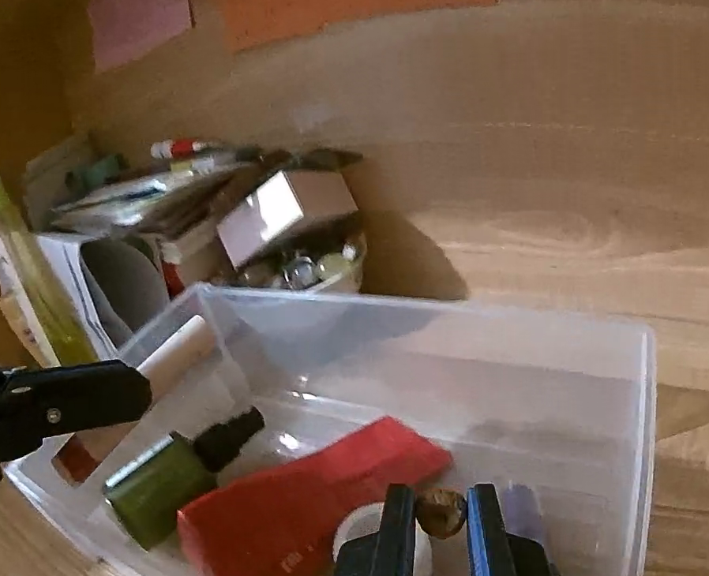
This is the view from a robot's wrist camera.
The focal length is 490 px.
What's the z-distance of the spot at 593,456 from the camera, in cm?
I'd say 20.6 cm.

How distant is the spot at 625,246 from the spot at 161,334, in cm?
About 29.0 cm, straight-line.

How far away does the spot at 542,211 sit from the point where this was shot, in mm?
About 299 mm.

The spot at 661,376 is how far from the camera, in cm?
Its depth is about 24.2 cm.

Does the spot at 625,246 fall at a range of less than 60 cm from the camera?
Yes

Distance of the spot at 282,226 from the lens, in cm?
Looks like 31.1 cm.

